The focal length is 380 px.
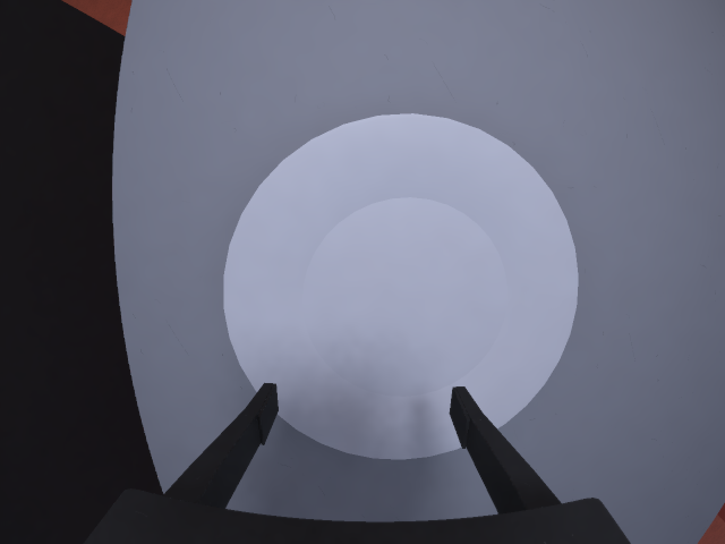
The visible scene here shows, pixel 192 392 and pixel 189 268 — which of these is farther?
pixel 192 392

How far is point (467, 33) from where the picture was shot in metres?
0.223

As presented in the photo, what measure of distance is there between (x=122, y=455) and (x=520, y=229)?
81.5 centimetres

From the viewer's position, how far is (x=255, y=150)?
0.792 ft

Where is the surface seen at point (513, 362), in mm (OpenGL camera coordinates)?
(114, -68, -263)

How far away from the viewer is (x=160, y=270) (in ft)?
0.848

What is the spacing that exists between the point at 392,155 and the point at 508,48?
0.403ft

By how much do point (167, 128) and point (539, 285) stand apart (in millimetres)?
293

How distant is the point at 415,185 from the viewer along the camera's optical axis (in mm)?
240

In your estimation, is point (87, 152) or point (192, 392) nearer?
point (192, 392)

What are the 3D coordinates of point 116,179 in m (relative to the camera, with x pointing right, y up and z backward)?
(-0.191, 0.072, -0.244)

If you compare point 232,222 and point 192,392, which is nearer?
point 232,222

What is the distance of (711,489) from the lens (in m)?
0.331

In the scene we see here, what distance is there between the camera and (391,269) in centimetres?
25.4

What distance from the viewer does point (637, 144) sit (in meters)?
0.237

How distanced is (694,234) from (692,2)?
0.241 metres

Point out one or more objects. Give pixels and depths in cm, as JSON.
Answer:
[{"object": "plate", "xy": [400, 283], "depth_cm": 25.7}]

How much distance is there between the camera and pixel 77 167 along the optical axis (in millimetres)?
485
